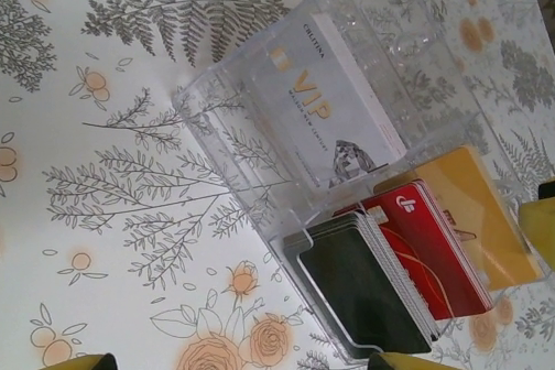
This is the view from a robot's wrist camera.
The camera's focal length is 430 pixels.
Looking at the gripper camera image, is the red card wider than 1 cm? Answer yes or no.
Answer:
yes
Horizontal centring check: should the red card move left or right, with the camera held still?
Answer:
left
